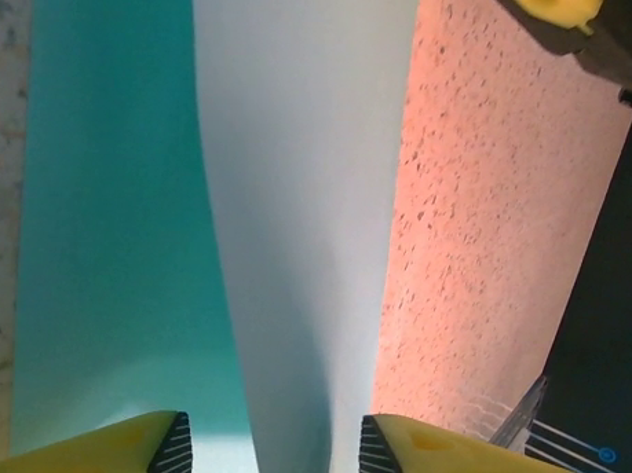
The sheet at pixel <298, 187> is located 5.4 cm from the end effector's fingertips.
